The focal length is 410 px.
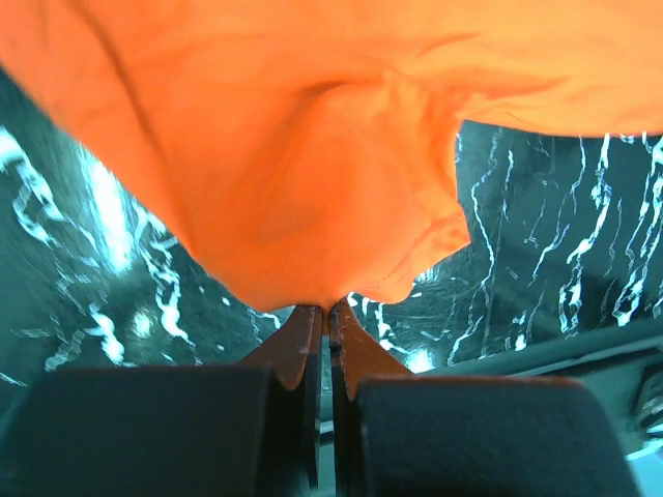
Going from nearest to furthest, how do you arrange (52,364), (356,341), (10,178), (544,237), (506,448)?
1. (506,448)
2. (356,341)
3. (10,178)
4. (52,364)
5. (544,237)

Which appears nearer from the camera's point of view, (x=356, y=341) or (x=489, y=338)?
(x=356, y=341)

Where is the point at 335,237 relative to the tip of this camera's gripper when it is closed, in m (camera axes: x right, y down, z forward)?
(0.003, -0.025, 0.018)

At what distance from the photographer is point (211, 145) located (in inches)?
7.37

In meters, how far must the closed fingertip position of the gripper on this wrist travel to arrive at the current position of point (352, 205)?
0.050

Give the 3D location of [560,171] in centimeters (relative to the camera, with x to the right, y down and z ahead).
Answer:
(15.1, -5.4, 26.6)

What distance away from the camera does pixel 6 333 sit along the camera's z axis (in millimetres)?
200

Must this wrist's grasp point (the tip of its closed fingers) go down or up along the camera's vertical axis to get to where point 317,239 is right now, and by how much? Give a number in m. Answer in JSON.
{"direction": "up", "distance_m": 0.024}

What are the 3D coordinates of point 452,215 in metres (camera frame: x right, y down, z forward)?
(0.063, -0.019, 0.213)

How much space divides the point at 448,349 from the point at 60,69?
274 millimetres

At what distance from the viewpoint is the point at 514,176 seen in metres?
0.256

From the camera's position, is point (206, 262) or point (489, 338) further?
point (489, 338)

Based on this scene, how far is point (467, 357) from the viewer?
0.299 metres

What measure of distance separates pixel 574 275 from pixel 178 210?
281 millimetres

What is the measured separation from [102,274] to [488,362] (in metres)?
0.268

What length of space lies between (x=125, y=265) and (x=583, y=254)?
0.306 meters

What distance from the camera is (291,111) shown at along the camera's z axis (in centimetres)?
19.0

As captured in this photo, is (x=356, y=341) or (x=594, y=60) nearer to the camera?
(x=356, y=341)

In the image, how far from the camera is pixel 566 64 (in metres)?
0.225

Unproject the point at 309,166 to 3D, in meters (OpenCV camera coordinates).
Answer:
(-0.011, -0.039, 0.181)

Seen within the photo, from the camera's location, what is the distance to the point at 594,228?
0.956ft

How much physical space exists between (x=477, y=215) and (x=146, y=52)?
203 millimetres

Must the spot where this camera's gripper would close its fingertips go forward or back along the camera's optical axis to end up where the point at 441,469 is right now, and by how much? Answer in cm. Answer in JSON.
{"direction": "back", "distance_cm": 11.2}

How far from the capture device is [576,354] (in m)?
0.336

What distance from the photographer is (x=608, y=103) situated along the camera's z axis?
244 millimetres

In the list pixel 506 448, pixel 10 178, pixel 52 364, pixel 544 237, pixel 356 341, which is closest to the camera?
pixel 506 448

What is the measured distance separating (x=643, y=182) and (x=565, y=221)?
0.070m
